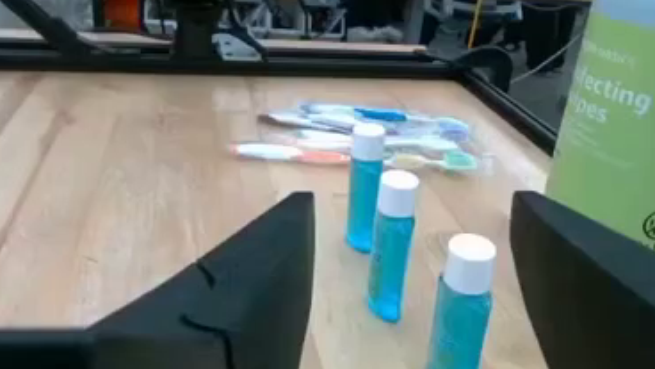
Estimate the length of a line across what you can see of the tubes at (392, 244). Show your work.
Real span ≈ 9.3 cm
Edges: (384, 319), (401, 170)
Apparent span = √((401 - 384)² + (319 - 170)²) = 150 px
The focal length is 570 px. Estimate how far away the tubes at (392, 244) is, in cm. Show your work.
Depth = focal length · real span / apparent span = 570 · 9.3 / 150 = 35.3 cm
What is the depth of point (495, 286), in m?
0.390
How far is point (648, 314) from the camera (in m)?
0.063
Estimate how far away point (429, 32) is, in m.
2.844
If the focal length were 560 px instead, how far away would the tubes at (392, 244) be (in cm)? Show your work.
Depth = focal length · real span / apparent span = 560 · 9.3 / 150 = 34.7 cm
